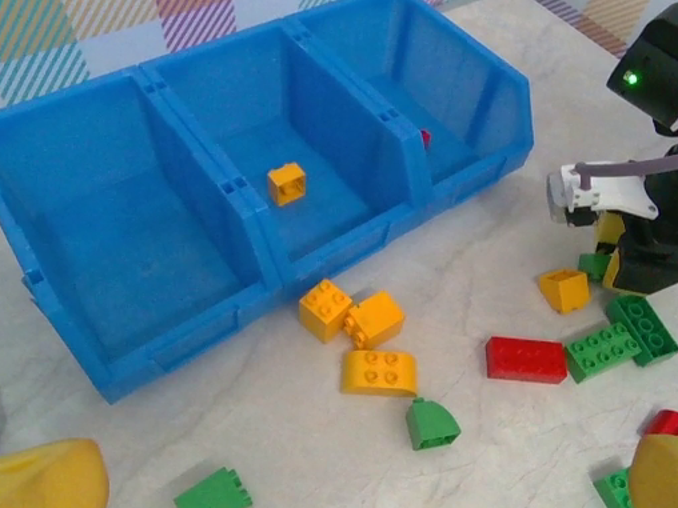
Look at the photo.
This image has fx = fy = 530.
**Question:** What would you say the width of the tray at [76, 334] is?
A) 247mm
B) 84mm
C) 120mm
D) 172mm
**Answer:** A

